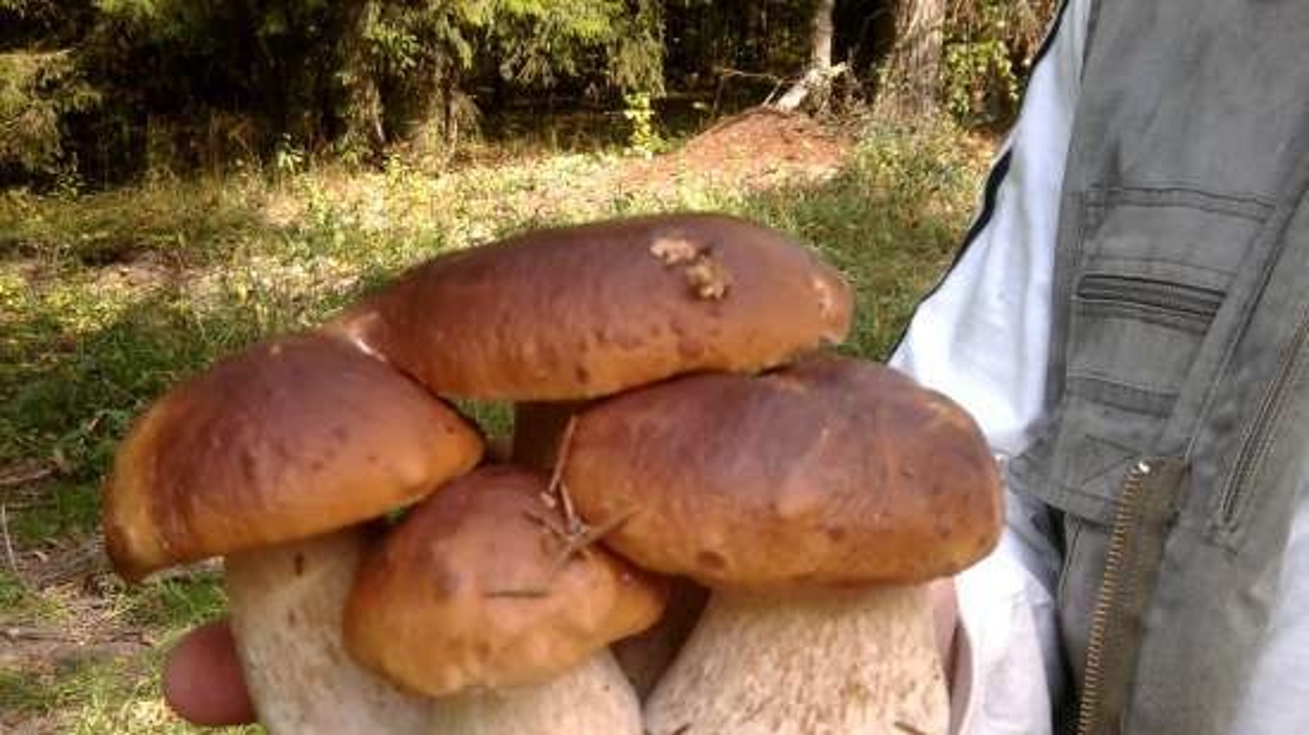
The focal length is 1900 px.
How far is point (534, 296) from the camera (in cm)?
43.8
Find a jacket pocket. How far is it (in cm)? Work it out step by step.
Location: (1134, 331)
Edge pixels: (1062, 510), (1188, 191)
Apparent size = √((1188 − 1062)² + (510 − 191)²) = 343 px
Actual size ≈ 10.4 cm
Distance from the camera = focal length × actual size / apparent size = 1900 × 10.4 / 343 = 57.6 cm
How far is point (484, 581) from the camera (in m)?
0.431
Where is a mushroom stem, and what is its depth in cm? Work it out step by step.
Location: (548, 705)
Edge pixels: (431, 719), (634, 695)
Apparent size = √((634 − 431)² + (719 − 695)²) = 204 px
Actual size ≈ 4.9 cm
Distance from the camera = focal length × actual size / apparent size = 1900 × 4.9 / 204 = 45.6 cm
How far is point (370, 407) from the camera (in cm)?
44.0
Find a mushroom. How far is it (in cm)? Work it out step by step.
Location: (608, 329)
Edge pixels: (341, 329), (850, 310)
Apparent size = √((850 − 341)² + (329 − 310)²) = 509 px
Actual size ≈ 11.8 cm
Distance from the camera = focal length × actual size / apparent size = 1900 × 11.8 / 509 = 44.0 cm
